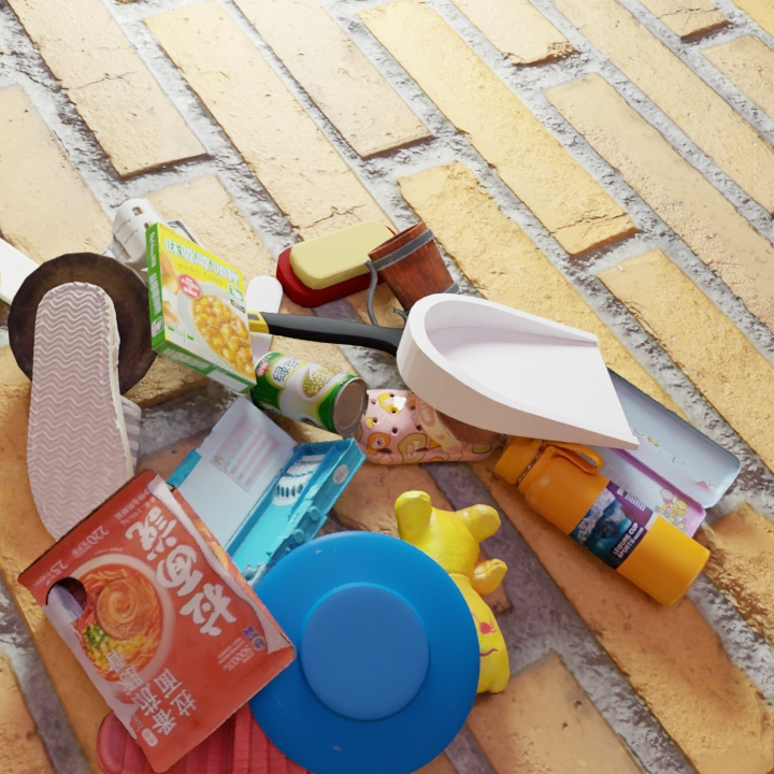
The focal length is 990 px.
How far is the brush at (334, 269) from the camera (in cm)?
124.0
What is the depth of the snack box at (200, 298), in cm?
107.5
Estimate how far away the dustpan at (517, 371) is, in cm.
110.2
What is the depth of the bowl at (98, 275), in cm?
107.5
